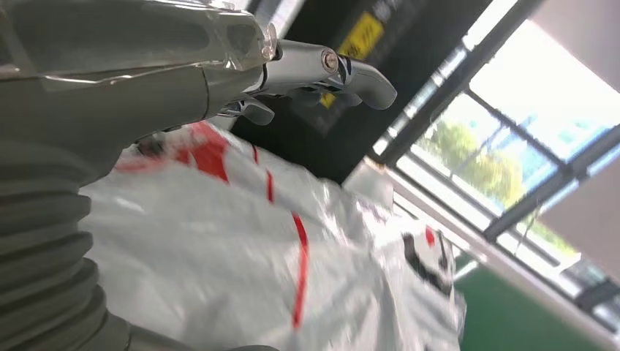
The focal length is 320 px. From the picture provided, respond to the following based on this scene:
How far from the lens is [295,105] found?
13.56 inches

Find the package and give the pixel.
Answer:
(219, 257)
